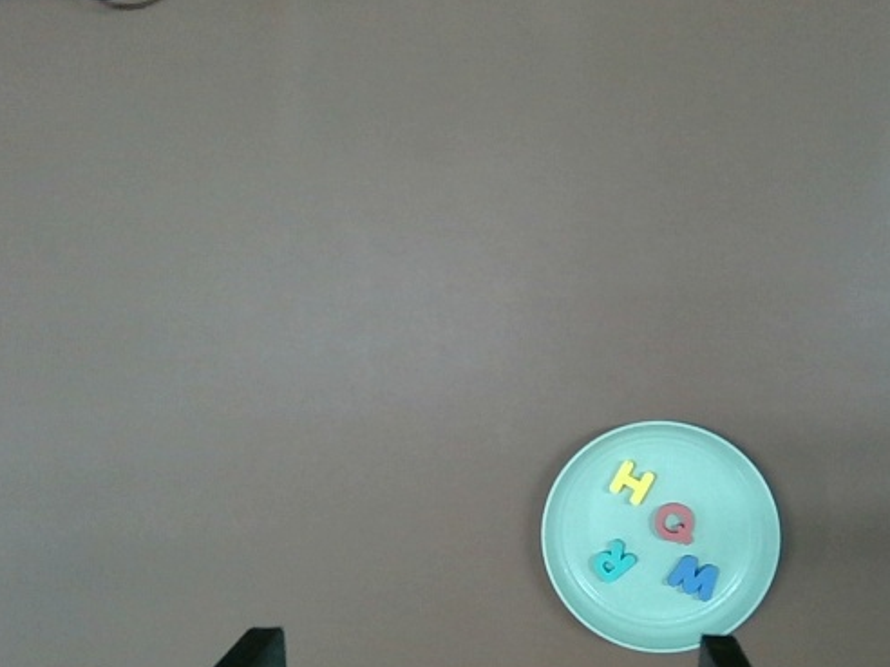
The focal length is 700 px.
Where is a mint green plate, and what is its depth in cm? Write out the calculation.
Location: (617, 573)
Edges: (543, 536), (778, 536)
Size in the image = 778 - 543 = 235 px
True size: about 19.7 cm
Distance = focal length * true size / size in the image = 700 * 19.7 / 235 = 58.7 cm
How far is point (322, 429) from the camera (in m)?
0.644
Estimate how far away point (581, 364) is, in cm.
61.7
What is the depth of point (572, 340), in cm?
61.6
